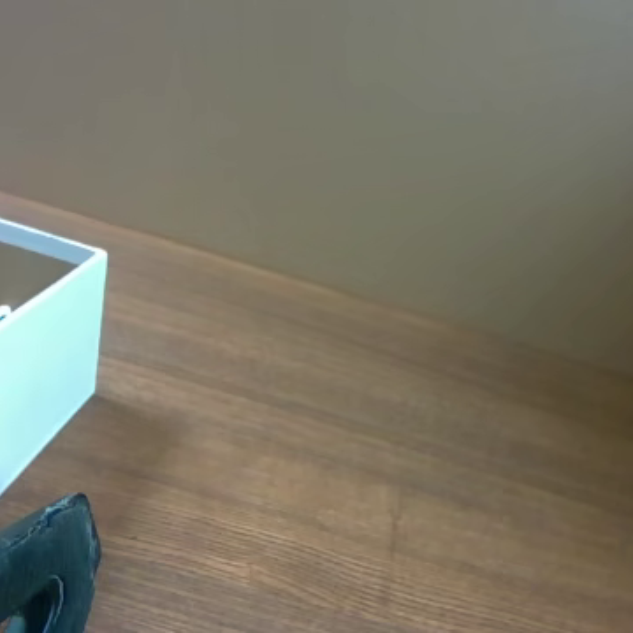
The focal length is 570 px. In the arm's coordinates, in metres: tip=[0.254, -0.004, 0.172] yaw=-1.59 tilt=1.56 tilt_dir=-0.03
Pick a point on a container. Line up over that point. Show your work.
Container: pixel (4, 380)
Spot straight below the gripper: below the picture
Offset right in the picture ≈ -0.143 m
Offset up in the picture ≈ 0.144 m
Picture right, in the arm's axes = (cos(yaw), sin(yaw)) = (cos(-1.59), sin(-1.59)) = (-0.019, -1.000)
Picture up, in the arm's axes = (-sin(yaw), cos(yaw)) = (1.000, -0.019)
Move = offset right × picture right + offset up × picture up = -0.143 × (-0.019, -1.000) + 0.144 × (1.000, -0.019) = (0.147, 0.140) m
New position = tip + move = (0.254, -0.004) + (0.147, 0.140) = (0.401, 0.136) m
Length of the move = √(0.147² + 0.140²) = 0.203 m
Already lined up (within 0.02 m)? 0.203 ≥ 0.02, so no
